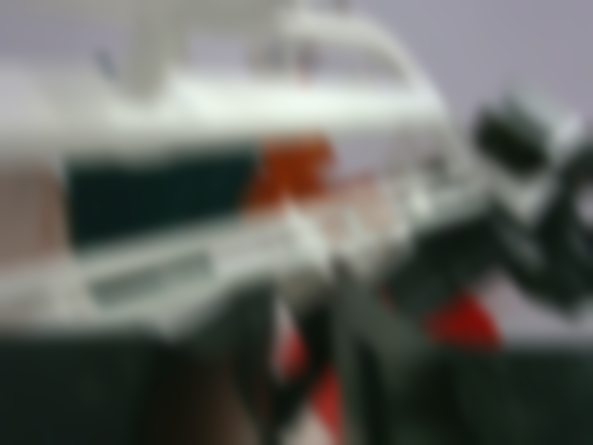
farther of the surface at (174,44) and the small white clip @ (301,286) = small white clip @ (301,286)
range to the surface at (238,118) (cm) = 11.9
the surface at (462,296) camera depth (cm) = 23.8
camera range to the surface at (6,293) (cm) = 7.7
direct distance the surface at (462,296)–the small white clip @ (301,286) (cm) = 13.9
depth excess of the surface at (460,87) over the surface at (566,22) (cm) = 9.9
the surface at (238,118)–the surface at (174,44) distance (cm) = 3.0
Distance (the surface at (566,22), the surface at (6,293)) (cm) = 70.1
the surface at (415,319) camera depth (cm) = 24.2
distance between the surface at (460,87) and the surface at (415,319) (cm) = 52.1
